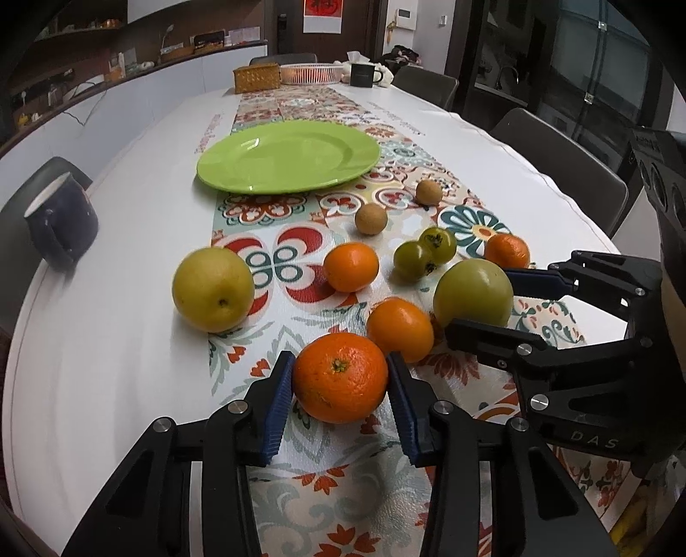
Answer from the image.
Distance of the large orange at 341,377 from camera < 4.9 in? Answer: yes
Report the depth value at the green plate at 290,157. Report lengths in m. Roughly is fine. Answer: That's 0.29 m.
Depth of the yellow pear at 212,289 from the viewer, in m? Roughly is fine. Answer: Close to 0.12 m.
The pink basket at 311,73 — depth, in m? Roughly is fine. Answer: Roughly 0.70 m from the viewpoint.
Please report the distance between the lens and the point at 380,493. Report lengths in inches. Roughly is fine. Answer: Maybe 4 in.
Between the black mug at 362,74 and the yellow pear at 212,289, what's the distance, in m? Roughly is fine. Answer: Just about 0.96 m.
